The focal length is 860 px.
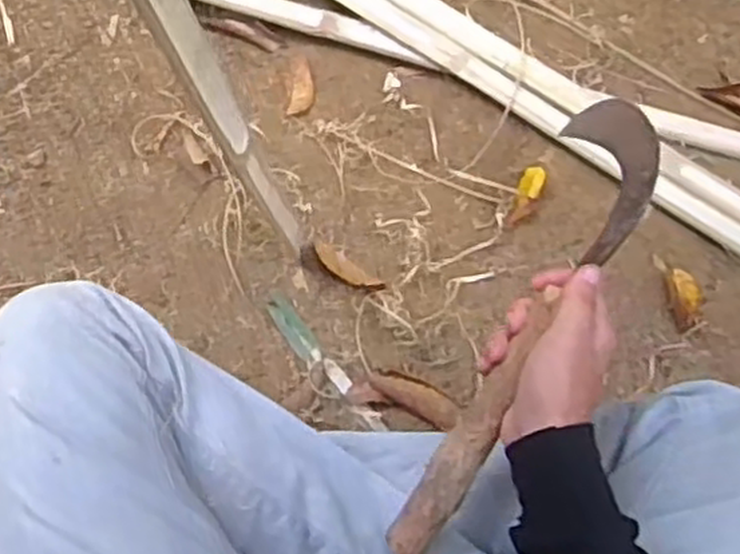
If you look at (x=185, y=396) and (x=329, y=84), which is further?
(x=329, y=84)

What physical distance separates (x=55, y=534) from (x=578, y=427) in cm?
32.5

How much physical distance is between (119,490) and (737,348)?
0.579 m

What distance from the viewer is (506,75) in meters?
0.892

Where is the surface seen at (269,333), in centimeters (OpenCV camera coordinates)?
(-9.5, 5.2, 80.6)

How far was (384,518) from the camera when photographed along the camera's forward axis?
65.9 cm

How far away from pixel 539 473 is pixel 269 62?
1.758 ft

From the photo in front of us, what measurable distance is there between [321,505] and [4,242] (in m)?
0.414

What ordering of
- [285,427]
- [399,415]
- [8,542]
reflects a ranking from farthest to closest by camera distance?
[399,415], [285,427], [8,542]

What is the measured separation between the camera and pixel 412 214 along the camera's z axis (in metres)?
0.849

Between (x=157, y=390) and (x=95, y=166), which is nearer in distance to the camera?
(x=157, y=390)

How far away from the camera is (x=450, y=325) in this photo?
82.0 cm

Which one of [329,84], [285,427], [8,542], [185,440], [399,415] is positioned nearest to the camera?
[8,542]

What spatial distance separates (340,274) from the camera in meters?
0.827

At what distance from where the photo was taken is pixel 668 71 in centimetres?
94.4

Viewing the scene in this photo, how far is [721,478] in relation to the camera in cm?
59.1

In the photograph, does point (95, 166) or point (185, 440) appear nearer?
point (185, 440)

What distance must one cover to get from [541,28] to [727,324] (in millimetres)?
356

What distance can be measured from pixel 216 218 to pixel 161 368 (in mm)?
291

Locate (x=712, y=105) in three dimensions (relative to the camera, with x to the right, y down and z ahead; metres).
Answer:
(0.352, -0.180, 0.925)

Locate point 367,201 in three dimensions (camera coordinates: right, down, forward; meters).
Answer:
(-0.004, -0.076, 0.863)

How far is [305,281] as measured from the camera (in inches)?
32.55

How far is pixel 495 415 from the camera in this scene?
0.597 metres
